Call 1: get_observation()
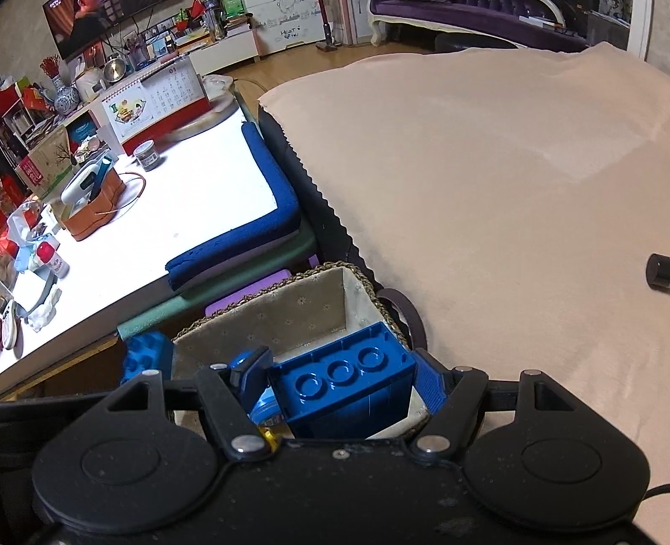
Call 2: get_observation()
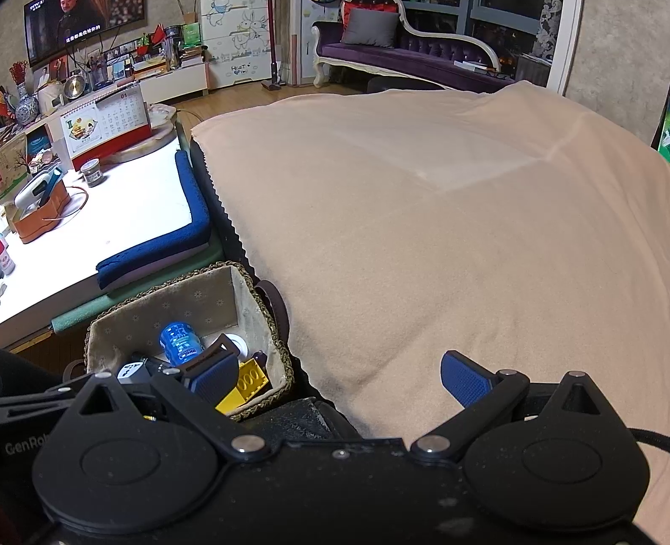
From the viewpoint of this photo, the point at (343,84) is two hundred twenty-four centimetres away.
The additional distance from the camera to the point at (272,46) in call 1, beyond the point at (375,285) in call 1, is one hundred seventy-nine centimetres.
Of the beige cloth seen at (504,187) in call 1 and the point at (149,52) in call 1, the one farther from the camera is the point at (149,52) in call 1.
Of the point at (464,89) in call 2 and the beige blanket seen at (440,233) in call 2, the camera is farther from the point at (464,89) in call 2.
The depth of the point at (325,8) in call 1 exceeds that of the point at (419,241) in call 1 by one hundred fifty-four centimetres.
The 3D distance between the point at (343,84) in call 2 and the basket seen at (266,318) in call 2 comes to two hundred forty-eight centimetres.
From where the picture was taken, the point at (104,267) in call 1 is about forty-four centimetres away.
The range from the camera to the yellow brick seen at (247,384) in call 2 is twenty-nine centimetres.
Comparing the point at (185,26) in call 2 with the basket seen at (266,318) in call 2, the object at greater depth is the point at (185,26) in call 2.
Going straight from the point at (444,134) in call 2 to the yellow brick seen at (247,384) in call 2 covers fifty-two centimetres.
